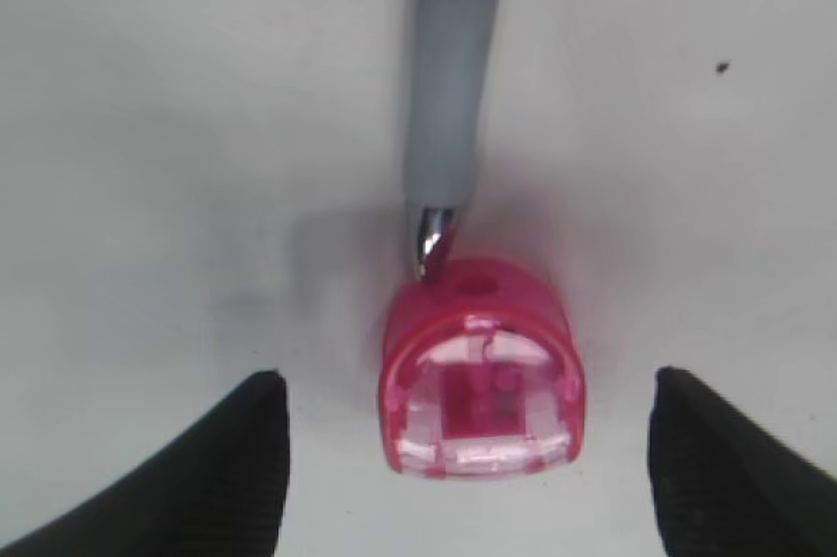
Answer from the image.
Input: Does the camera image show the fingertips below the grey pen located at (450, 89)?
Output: Yes.
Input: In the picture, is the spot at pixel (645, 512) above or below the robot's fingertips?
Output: The spot at pixel (645, 512) appears below the robot's fingertips in the picture.
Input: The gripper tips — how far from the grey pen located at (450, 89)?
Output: Right now, the grey pen located at (450, 89) is 2.2 in from the gripper tips.
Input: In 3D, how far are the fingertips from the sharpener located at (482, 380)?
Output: Distance from the fingertips to the sharpener located at (482, 380): 0.4 in.
